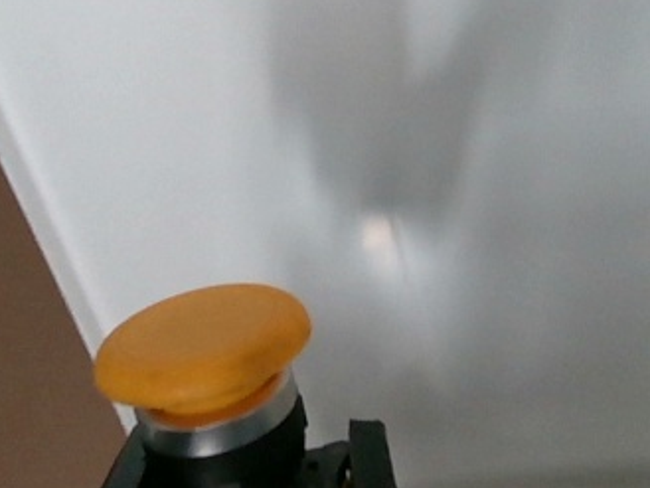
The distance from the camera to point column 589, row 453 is 0.264 m.
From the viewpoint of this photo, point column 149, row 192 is 0.238 m away.
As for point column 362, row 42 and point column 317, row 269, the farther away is point column 317, row 269.
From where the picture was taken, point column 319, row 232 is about 0.236 m away.
